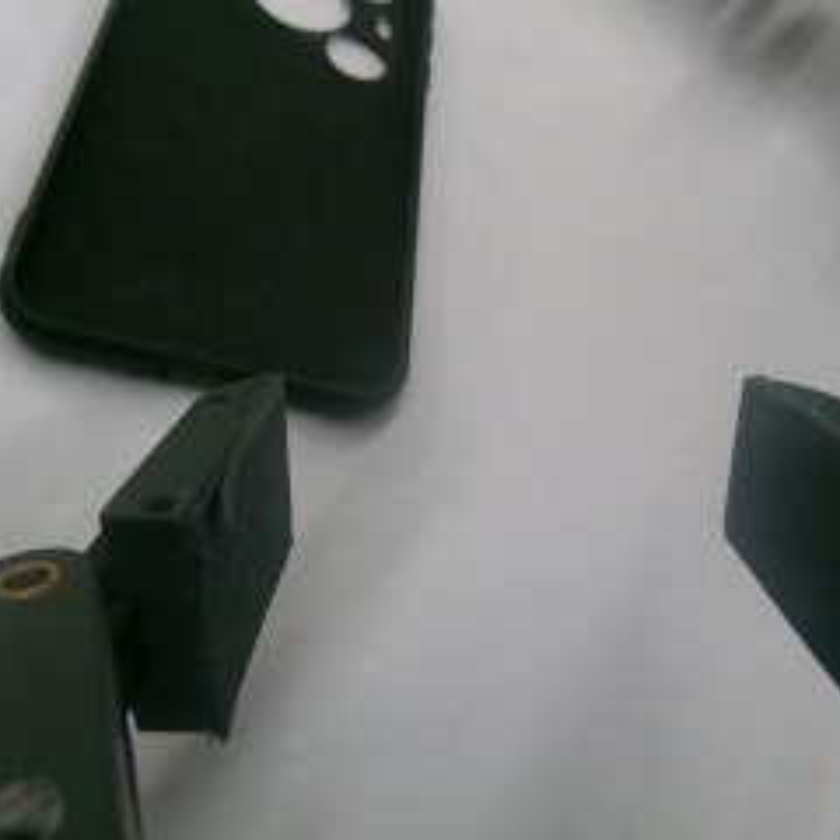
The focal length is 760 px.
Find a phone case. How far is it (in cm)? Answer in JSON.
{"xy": [208, 253], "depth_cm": 16.3}
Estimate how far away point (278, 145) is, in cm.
18.4
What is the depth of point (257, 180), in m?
0.177
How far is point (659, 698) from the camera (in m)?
0.156
